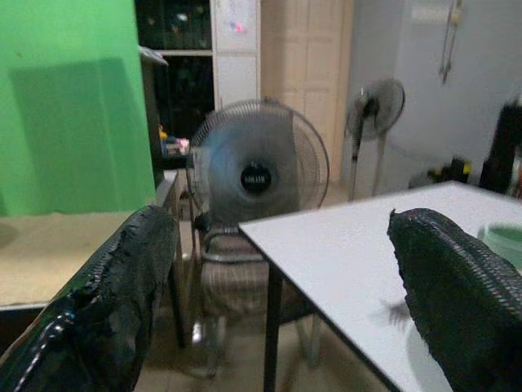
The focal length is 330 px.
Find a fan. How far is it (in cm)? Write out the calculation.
Location: (254, 175)
Edges: (188, 174), (322, 144)
Size in the image = √((322 − 188)² + (174 − 144)²) = 137 px
Actual size ≈ 42.8 cm
Distance = focal length × actual size / size in the image = 330 × 42.8 / 137 = 103.1 cm
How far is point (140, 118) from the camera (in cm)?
69.0
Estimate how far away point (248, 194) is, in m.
0.982
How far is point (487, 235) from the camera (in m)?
0.430
